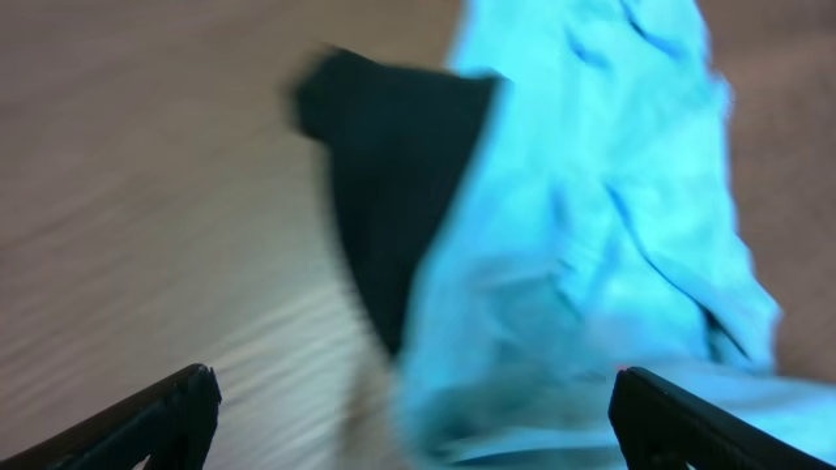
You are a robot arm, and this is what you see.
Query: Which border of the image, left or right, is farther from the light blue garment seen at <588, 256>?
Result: Left
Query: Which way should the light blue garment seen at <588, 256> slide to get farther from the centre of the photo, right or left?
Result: Right
